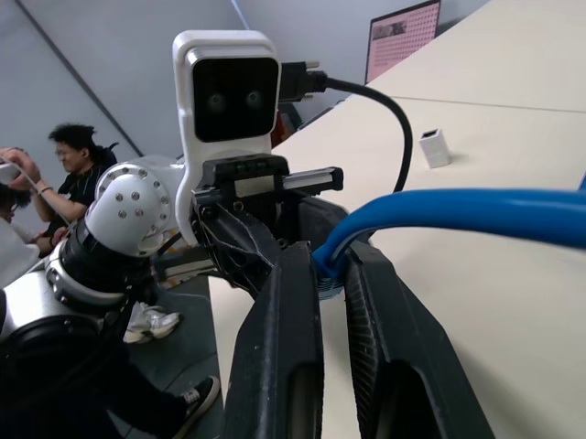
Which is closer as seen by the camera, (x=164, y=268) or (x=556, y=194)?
(x=556, y=194)

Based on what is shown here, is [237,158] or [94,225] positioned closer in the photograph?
[237,158]

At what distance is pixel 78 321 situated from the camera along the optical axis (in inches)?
10.14

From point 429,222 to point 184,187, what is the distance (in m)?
0.142

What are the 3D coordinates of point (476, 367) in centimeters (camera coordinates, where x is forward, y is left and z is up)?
(19.0, -9.9, -7.6)

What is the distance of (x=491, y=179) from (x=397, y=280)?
0.270 meters

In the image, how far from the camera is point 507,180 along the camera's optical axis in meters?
0.286

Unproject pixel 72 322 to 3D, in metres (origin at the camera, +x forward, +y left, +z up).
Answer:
(0.255, 0.156, -0.071)

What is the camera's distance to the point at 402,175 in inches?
10.43

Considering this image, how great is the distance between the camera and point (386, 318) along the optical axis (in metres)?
0.065

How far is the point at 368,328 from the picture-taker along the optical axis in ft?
0.213

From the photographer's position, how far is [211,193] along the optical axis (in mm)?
156

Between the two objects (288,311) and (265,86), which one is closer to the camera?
(288,311)

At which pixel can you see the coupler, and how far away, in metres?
(434, 145), 0.338 metres

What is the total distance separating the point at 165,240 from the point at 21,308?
11.2cm

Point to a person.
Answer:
(74, 175)

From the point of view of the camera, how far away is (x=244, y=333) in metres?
0.066

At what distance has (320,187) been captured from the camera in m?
0.176

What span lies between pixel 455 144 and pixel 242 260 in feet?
1.030
